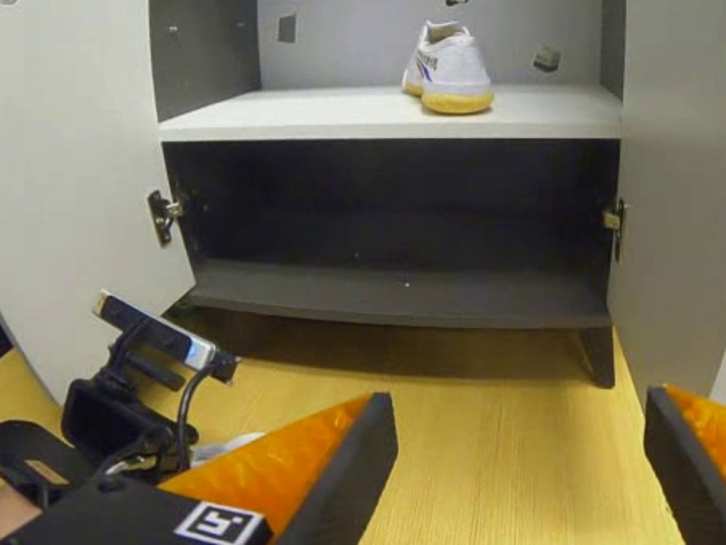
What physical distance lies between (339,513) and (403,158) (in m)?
0.65

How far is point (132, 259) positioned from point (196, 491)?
0.43 metres

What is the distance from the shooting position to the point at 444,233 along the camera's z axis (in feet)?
2.15

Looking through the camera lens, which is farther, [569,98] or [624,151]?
[569,98]

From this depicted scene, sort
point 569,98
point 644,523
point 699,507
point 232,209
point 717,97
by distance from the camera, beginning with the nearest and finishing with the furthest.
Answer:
point 699,507 → point 717,97 → point 644,523 → point 569,98 → point 232,209

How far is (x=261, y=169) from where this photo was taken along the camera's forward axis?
76.0cm

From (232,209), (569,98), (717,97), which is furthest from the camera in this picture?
(232,209)

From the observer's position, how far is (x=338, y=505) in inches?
4.29

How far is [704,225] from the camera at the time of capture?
20.5 centimetres

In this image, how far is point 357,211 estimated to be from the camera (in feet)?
2.45

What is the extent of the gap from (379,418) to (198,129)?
426 mm

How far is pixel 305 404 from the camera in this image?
57.0 centimetres

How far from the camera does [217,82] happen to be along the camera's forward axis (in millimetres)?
615

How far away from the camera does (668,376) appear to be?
26.3 centimetres

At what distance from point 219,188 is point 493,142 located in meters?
0.37

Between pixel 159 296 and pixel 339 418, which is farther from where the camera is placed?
pixel 159 296

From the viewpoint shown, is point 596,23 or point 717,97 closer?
point 717,97

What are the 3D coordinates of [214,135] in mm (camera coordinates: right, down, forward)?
(-153, -142, 481)

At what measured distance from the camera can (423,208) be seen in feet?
2.41

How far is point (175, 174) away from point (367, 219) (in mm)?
284

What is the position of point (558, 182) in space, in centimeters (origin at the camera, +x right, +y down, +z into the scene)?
(26.6, -13.7, 65.7)

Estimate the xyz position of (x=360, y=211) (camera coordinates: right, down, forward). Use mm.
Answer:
(-4, -99, 746)

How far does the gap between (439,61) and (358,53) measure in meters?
0.29
